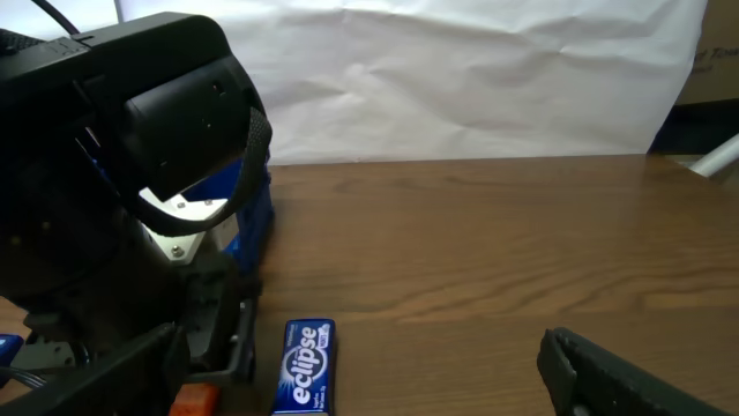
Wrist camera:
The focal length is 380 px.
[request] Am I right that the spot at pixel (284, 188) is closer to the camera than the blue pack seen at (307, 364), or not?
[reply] nope
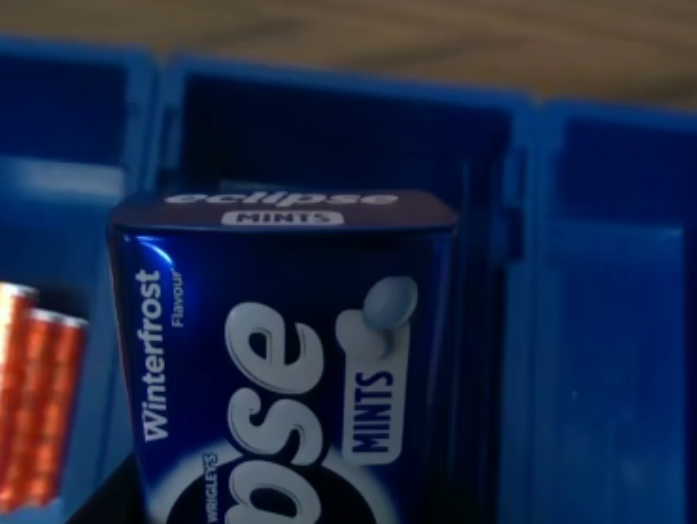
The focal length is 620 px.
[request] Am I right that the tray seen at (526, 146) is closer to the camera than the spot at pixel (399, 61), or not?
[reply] yep
